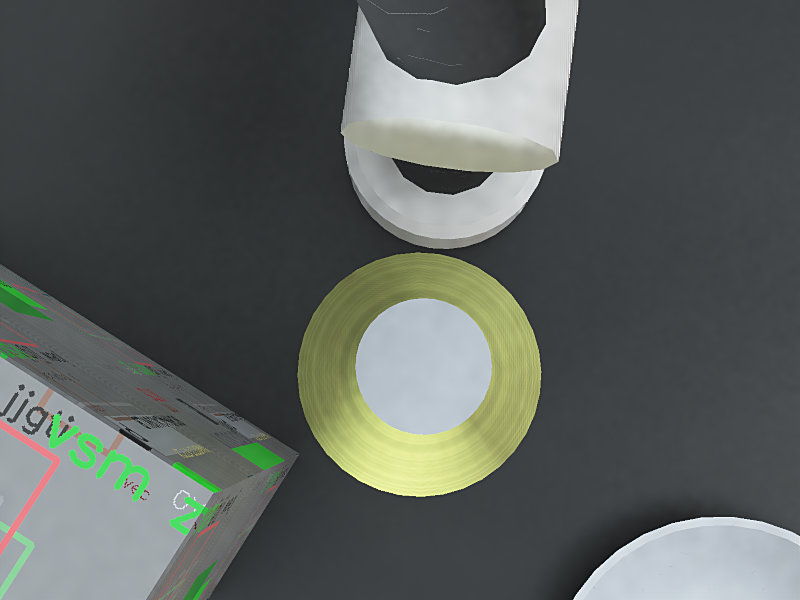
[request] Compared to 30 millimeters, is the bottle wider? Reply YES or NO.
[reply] YES.
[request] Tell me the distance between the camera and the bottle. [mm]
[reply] 270 millimeters.
